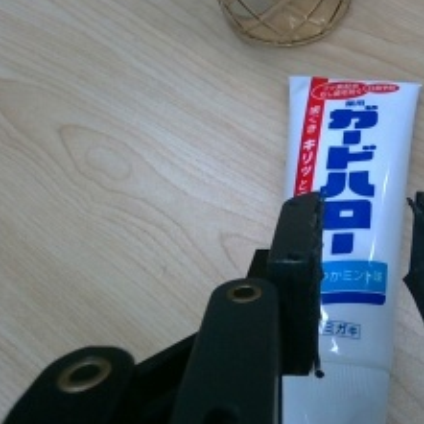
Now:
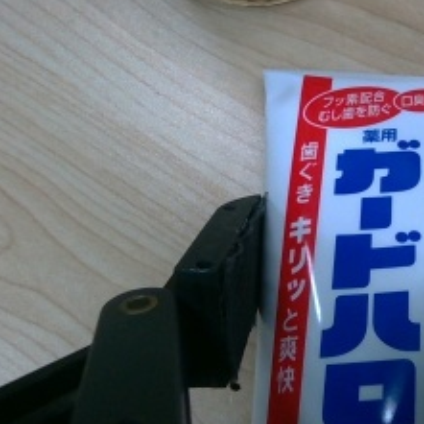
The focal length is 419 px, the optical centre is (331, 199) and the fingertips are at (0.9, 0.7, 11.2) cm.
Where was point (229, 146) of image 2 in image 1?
[265, 121]
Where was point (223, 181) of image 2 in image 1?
[262, 140]
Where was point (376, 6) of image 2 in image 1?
[356, 47]
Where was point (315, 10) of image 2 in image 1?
[319, 49]
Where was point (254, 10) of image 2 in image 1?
[282, 49]
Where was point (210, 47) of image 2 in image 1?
[255, 68]
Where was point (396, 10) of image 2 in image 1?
[368, 49]
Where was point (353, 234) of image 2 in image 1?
[339, 146]
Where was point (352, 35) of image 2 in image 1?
[341, 62]
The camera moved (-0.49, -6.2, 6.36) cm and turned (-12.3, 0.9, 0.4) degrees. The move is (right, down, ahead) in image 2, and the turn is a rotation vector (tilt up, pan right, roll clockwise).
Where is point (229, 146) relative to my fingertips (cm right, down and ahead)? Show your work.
Same point in image 1: (265, 121)
Lens distortion: small
Corrected for the turn = (265, 121) rotated by (12.3, -0.9, -0.4) degrees = (253, 23)
Disparity in y = 23 − 146 = -123 px
Pixels from centre = 23 − 199 = -176 px
Depth = (focal length × move down − pixels from centre × move ahead) / disparity = (419 × (-6.2) − (-176) × 6.36) / (-123) = (-2597.8 − (-1119.36)) / (-123) = -1478.44 / (-123) = 12.0 cm
Right of the camera = (x − centre x) × depth / focal length = (229 − 331) × 12.0 / 419 = -2.9 cm
Down from the camera = (y − centre y) × depth / focal length = (146 − 199) × 12.0 / 419 = -1.5 cm
From the fingertips = (right, down, depth) − fingertips = (-2.9, -1.5, 12.0) − (0.9, 0.7, 11.2) = (-3.8, -2.2, 0.8) cm
Between the fingers? maybe
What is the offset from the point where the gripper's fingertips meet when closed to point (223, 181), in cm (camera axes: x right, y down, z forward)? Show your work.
Same point in image 1: (262, 140)
Lens distortion: small
Corrected for the turn = (262, 140) rotated by (12.3, -0.9, -0.4) degrees = (250, 44)
Disparity in y = 44 − 181 = -137 px
Pixels from centre = 44 − 199 = -155 px
Depth = (focal length × move down − pixels from centre × move ahead) / disparity = (419 × (-6.2) − (-155) × 6.36) / (-137) = (-2597.8 − (-985.8)) / (-137) = -1612 / (-137) = 11.8 cm
Right of the camera = (x − centre x) × depth / focal length = (223 − 331) × 11.8 / 419 = -3.0 cm
Down from the camera = (y − centre y) × depth / focal length = (181 − 199) × 11.8 / 419 = -0.5 cm
From the fingertips = (right, down, depth) − fingertips = (-3.0, -0.5, 11.8) − (0.9, 0.7, 11.2) = (-3.9, -1.2, 0.6) cm
Between the fingers? maybe
